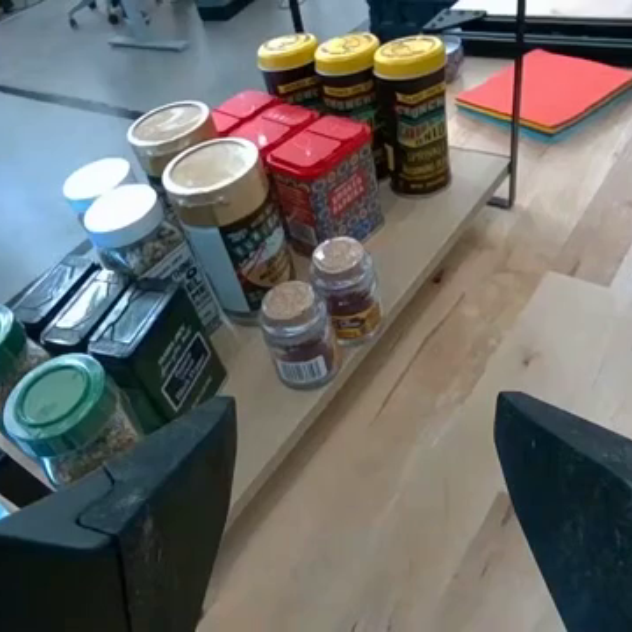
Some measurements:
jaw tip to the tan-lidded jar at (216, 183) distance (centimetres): 23.2
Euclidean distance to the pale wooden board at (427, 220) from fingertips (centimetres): 34.1
